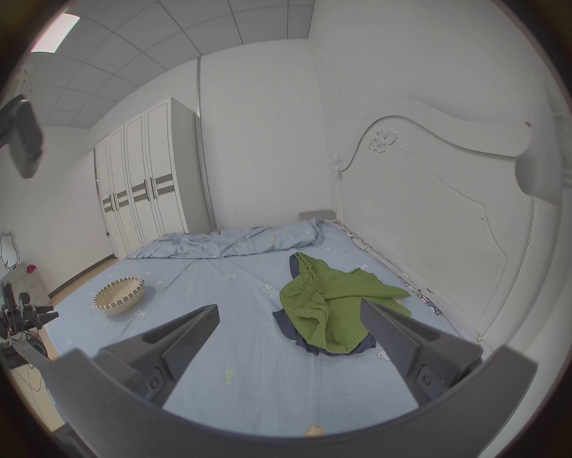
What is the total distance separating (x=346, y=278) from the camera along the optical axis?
1.688ft

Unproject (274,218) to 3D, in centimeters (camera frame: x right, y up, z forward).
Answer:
(-14.4, 13.4, 193.3)

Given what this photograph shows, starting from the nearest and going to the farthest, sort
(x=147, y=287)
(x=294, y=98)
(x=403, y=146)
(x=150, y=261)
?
1. (x=403, y=146)
2. (x=147, y=287)
3. (x=150, y=261)
4. (x=294, y=98)

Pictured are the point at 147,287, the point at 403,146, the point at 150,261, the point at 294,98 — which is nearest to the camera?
the point at 403,146

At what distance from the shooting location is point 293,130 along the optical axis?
64.50 inches

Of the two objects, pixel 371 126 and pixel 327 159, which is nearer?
pixel 371 126

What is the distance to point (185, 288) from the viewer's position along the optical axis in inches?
23.78

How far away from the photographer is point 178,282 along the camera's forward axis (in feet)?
2.12

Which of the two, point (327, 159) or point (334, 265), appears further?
point (327, 159)

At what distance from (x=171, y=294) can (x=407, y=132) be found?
3.734 feet

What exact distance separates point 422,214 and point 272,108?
1904mm

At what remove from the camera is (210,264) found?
2.662 feet

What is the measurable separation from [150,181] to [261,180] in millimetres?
1283

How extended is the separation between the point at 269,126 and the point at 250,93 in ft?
1.71

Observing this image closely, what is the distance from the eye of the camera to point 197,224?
5.382 feet

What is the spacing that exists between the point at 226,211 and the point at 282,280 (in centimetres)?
155.8

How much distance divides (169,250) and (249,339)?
3.202 ft

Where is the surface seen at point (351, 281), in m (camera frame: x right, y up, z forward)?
(0.227, -0.178, 0.495)

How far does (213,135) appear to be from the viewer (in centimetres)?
163.8

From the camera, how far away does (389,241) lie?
637mm

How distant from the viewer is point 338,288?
1.544 ft

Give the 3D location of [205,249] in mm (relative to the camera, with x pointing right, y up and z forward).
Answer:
(-529, -132, 948)
